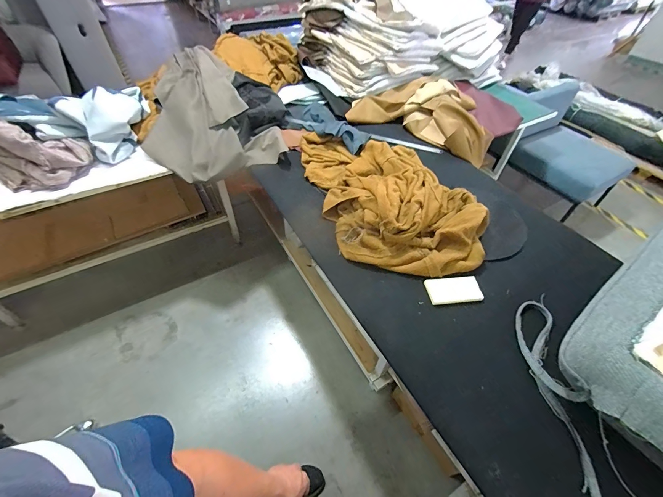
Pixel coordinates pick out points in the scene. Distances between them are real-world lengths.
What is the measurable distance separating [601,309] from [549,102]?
2.045 m

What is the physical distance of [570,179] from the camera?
6.300 feet

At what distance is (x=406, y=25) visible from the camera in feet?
5.058

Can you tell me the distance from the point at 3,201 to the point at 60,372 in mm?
802

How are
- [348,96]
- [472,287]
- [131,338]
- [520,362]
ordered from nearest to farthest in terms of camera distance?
1. [520,362]
2. [472,287]
3. [131,338]
4. [348,96]

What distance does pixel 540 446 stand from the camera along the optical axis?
2.429 feet

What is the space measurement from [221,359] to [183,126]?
1.163 m

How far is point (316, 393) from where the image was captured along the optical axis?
57.24 inches

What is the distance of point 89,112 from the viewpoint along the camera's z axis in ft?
4.332

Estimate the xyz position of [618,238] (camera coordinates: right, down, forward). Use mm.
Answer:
(2018, -66, 2135)

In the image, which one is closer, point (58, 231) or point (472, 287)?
point (472, 287)

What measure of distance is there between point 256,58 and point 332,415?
6.282 ft

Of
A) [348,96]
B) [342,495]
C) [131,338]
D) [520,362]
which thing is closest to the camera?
[520,362]

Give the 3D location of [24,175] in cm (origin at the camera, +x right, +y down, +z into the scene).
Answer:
(-125.2, -29.8, 123.0)

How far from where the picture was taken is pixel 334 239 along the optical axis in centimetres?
113.9

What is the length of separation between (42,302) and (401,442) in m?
1.888

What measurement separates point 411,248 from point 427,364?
0.379m

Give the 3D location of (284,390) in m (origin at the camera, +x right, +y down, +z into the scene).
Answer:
(-0.230, 0.692, 1.471)

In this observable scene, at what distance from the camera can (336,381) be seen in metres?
1.533

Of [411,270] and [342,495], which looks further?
[342,495]

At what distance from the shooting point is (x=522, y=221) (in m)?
1.214

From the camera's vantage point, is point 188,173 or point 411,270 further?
point 188,173

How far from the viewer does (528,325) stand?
0.929 meters
